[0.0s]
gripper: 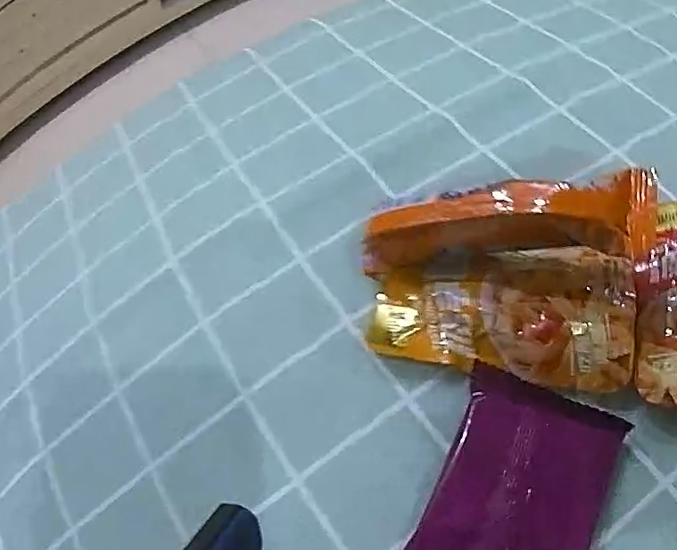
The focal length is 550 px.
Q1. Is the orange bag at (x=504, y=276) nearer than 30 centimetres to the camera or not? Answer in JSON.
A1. {"answer": true}

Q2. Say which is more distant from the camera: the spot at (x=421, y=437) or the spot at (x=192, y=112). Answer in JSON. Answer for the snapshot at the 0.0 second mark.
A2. {"answer": "spot at (x=192, y=112)"}

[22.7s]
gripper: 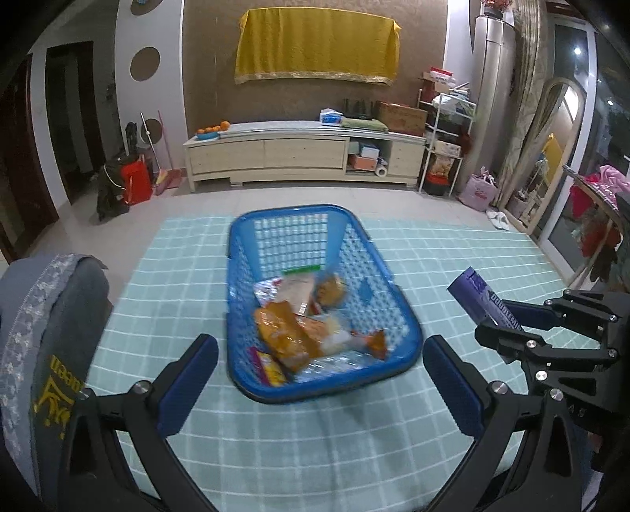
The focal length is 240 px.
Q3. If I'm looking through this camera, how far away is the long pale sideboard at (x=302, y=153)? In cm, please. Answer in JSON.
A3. {"answer_cm": 144.0}

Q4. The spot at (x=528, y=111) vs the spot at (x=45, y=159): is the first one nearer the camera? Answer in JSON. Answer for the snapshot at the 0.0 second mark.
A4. {"answer": true}

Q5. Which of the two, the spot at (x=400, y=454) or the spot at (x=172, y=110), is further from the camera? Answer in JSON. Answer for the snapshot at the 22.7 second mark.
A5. {"answer": "spot at (x=172, y=110)"}

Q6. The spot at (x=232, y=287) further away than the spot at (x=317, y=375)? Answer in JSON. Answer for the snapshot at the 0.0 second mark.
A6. {"answer": true}

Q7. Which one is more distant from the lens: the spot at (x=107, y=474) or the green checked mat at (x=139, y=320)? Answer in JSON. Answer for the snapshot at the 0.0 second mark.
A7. {"answer": "green checked mat at (x=139, y=320)"}

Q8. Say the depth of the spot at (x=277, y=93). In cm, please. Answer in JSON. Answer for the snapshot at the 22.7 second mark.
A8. {"answer_cm": 138.6}

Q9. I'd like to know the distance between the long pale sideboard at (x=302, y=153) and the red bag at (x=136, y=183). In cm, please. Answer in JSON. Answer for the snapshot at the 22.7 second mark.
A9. {"answer_cm": 125.7}

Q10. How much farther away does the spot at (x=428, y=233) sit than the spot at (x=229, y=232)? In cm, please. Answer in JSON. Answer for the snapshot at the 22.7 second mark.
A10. {"answer_cm": 24.1}

